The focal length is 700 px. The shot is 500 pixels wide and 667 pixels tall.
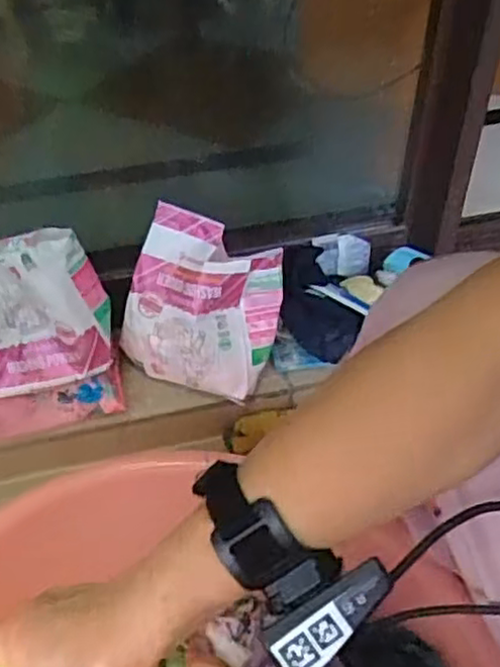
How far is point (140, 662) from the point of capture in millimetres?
338

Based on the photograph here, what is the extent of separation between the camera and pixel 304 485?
1.077ft

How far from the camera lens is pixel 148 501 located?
61.9 centimetres

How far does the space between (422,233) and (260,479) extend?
0.639 meters

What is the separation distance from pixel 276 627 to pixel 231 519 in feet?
0.181

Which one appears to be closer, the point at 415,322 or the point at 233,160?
the point at 415,322

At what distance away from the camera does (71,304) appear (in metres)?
0.735

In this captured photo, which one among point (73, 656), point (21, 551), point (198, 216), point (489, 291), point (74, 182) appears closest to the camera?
point (489, 291)

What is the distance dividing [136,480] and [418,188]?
50.6cm

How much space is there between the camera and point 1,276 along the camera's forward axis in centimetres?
75.0

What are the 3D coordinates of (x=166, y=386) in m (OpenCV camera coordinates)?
(-0.101, 0.063, 0.833)

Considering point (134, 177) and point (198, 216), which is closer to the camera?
point (198, 216)

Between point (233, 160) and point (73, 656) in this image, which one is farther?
point (233, 160)

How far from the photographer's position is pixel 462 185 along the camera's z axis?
2.734 feet

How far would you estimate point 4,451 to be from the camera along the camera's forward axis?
2.594ft

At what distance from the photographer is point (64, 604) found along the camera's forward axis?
0.367 meters

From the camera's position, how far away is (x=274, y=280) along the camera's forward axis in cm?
80.8

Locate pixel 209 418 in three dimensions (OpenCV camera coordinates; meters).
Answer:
(-0.049, 0.102, 0.838)

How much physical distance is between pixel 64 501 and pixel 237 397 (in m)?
0.263

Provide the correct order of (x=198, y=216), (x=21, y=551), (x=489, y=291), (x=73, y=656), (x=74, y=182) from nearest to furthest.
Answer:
1. (x=489, y=291)
2. (x=73, y=656)
3. (x=21, y=551)
4. (x=198, y=216)
5. (x=74, y=182)

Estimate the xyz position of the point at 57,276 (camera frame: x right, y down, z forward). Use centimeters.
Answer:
(-20.3, -6.0, 71.7)

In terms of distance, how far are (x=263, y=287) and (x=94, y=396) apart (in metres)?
0.234

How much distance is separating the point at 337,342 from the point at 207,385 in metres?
0.160
